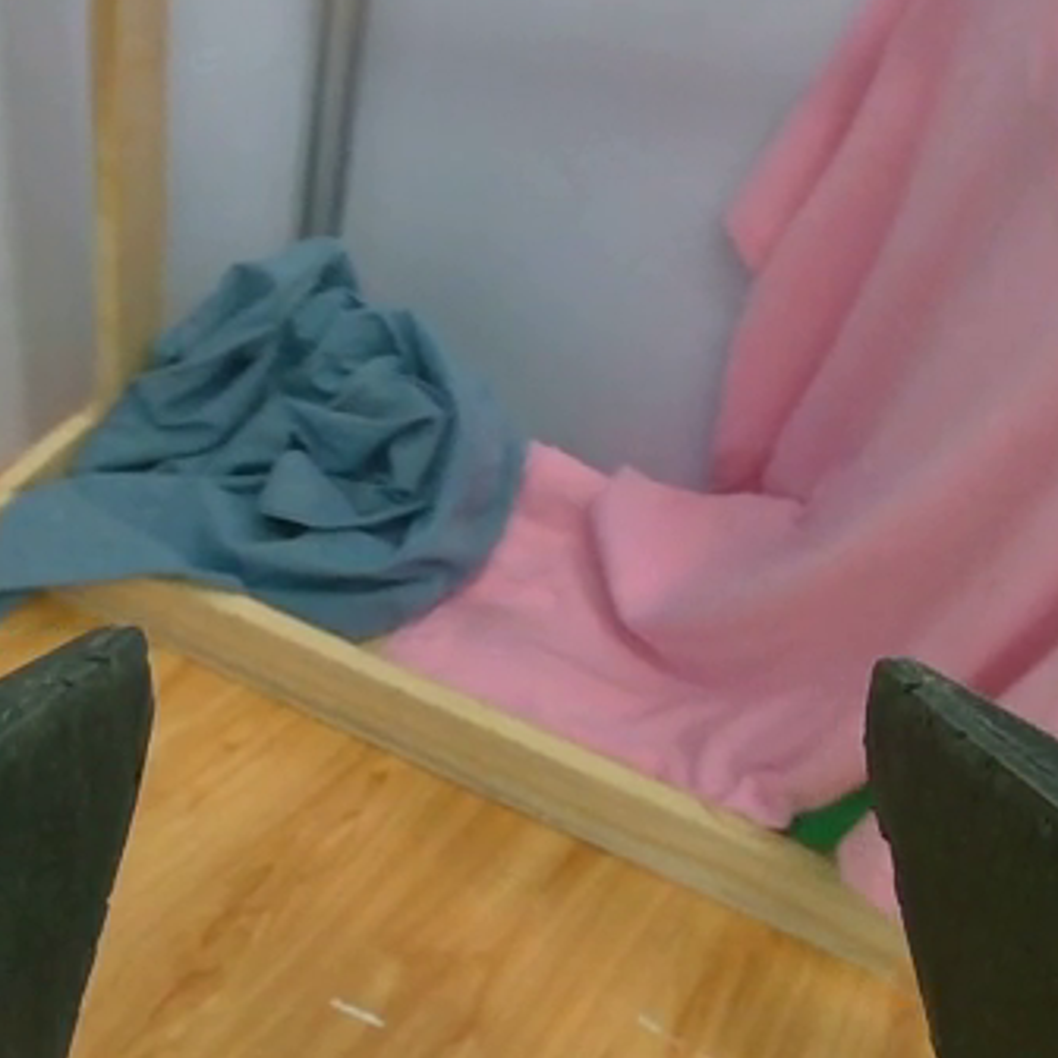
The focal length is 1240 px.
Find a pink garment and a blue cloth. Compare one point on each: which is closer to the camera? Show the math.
Pink garment: pixel (1050, 442), depth ≈ 47.8 cm
Blue cloth: pixel (303, 458), depth ≈ 73.1 cm
Depths: 47.8 < 73.1
Closer: pink garment
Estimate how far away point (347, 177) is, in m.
0.912
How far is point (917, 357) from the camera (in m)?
0.596
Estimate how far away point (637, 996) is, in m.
0.610
